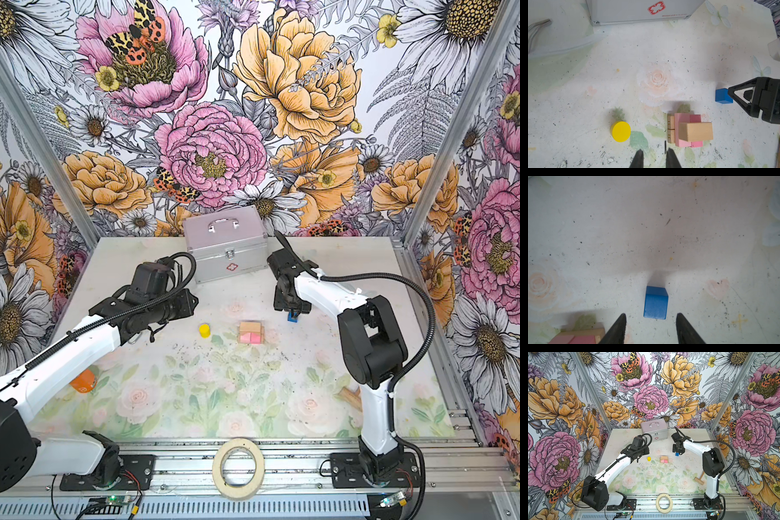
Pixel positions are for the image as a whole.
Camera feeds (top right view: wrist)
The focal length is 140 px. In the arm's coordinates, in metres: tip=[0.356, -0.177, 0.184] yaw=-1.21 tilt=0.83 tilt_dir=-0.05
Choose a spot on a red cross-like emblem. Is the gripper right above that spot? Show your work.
Red cross-like emblem: at (656, 7)
Going straight down, the gripper lands at: (619, 138)
Error right in the image ≈ 0.055 m
Error up in the image ≈ 0.235 m
Image right, in the arm's axes = (cos(yaw), sin(yaw)) = (cos(-1.21), sin(-1.21)) = (0.353, -0.936)
Image up, in the arm's axes = (-sin(yaw), cos(yaw)) = (0.936, 0.353)
Move = error right * image right + error up * image up = 0.055 * (0.353, -0.936) + 0.235 * (0.936, 0.353) = (0.239, 0.031) m
Target = tip + move = (0.356, -0.177) + (0.239, 0.031) = (0.595, -0.146) m
Length of the move = sqrt(0.239^2 + 0.031^2) = 0.241 m
Lined up (within 0.02 m)? 0.241 >= 0.02, so no
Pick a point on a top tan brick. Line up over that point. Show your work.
Top tan brick: at (696, 131)
Going straight down, the gripper lands at: (619, 138)
Error right in the image ≈ 0.131 m
Error up in the image ≈ 0.006 m
Image right, in the arm's axes = (cos(yaw), sin(yaw)) = (cos(-1.21), sin(-1.21)) = (0.353, -0.936)
Image up, in the arm's axes = (-sin(yaw), cos(yaw)) = (0.936, 0.353)
Move = error right * image right + error up * image up = 0.131 * (0.353, -0.936) + 0.006 * (0.936, 0.353) = (0.052, -0.120) m
Target = tip + move = (0.356, -0.177) + (0.052, -0.120) = (0.408, -0.297) m
Length of the move = sqrt(0.052^2 + (-0.120)^2) = 0.131 m
Lined up already (within 0.02 m)? 0.131 >= 0.02, so no
